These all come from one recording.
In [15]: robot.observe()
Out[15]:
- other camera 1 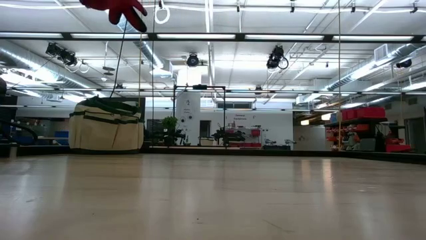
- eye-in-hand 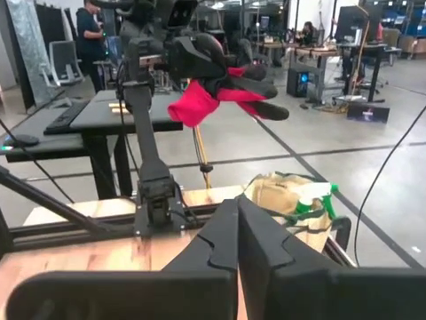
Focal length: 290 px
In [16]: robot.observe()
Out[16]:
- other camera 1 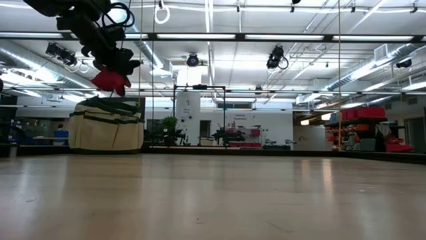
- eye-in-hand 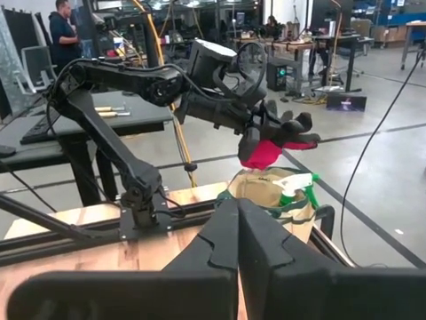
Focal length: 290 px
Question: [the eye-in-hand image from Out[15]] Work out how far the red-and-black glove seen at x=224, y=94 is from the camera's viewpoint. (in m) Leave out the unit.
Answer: 0.40

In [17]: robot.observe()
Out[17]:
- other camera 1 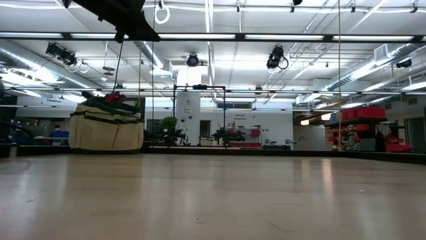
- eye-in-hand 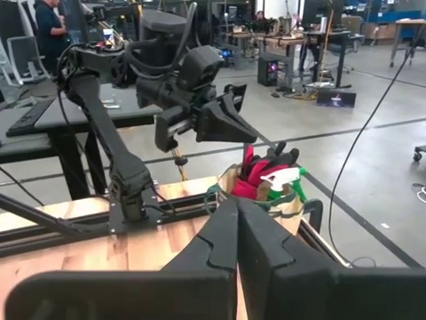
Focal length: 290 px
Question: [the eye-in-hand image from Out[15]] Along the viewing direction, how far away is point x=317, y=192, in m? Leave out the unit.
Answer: 0.58

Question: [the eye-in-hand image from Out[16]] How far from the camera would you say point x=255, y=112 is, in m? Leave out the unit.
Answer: 0.53

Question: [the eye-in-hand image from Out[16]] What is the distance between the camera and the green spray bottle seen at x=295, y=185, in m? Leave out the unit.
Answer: 0.59

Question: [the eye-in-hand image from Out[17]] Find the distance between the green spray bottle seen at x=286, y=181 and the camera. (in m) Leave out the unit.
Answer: 0.59

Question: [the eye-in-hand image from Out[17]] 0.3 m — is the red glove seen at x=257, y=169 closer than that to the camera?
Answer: no

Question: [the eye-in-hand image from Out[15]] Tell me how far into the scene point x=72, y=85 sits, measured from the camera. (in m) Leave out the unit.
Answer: 4.59

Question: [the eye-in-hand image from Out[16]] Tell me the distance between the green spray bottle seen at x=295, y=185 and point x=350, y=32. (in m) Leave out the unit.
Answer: 4.50

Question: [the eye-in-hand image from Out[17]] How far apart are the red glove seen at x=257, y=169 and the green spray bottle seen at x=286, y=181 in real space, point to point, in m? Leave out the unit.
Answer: 0.07

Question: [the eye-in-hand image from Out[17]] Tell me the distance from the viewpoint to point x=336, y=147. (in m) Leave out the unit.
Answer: 3.00

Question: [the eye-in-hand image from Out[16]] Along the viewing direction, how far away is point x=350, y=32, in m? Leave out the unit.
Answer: 4.22

